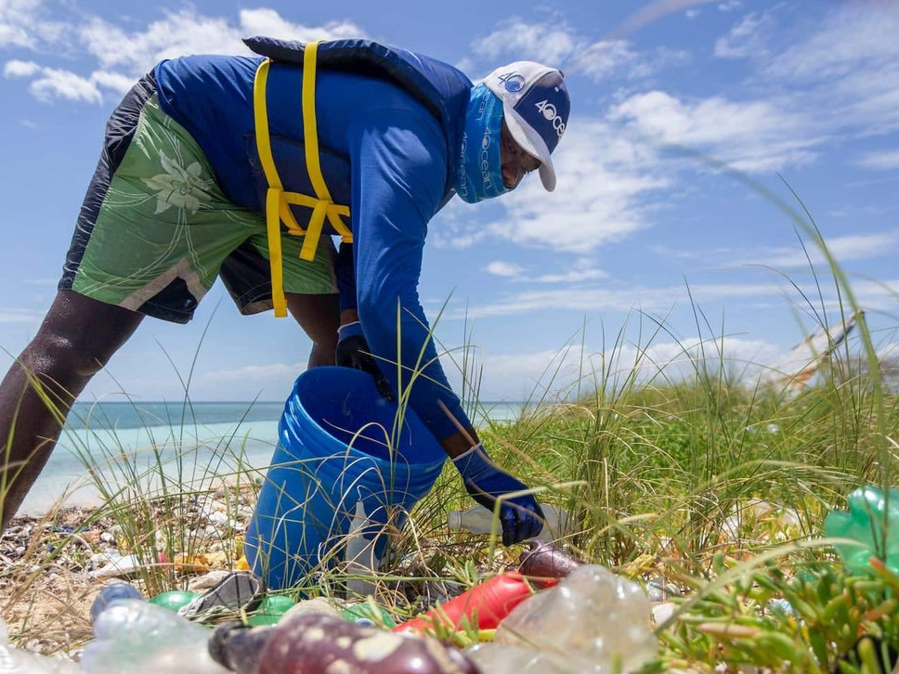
* **distance camera to the white baseball cap located at [533, 110] (cm):** 130.0
* **distance from camera to the blue long-sleeve shirt located at [357, 175] (cm):** 115.1
* **measured depth of pixel [90, 324] (cm):** 123.3
* **depth to pixel [20, 422] (cm):** 115.8
* **real distance the blue long-sleeve shirt located at [357, 175] to the white baseball cap located at [533, 110] (cm):** 34.0
* **depth at pixel [162, 132] (cm):** 123.8
